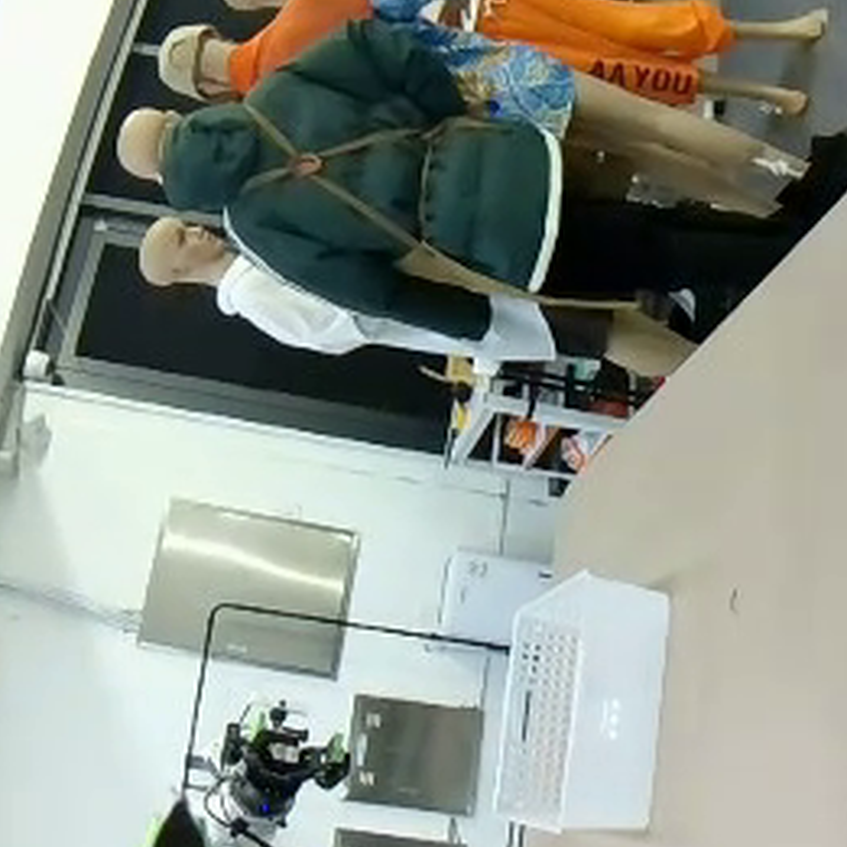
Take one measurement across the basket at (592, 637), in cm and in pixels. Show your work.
True size: about 20.1 cm
Edge pixels: (570, 830), (594, 578)
Size in the image = sqrt((594 - 570)^2 + (830 - 578)^2) = 253 px
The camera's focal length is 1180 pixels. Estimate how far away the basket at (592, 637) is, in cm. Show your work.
Depth = focal length * true size / size in the image = 1180 * 20.1 / 253 = 93.7 cm
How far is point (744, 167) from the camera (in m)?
2.576
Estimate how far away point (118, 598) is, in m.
4.308
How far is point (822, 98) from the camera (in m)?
2.939
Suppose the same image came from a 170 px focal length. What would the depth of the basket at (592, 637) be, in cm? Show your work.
Depth = focal length * true size / size in the image = 170 * 20.1 / 253 = 13.5 cm
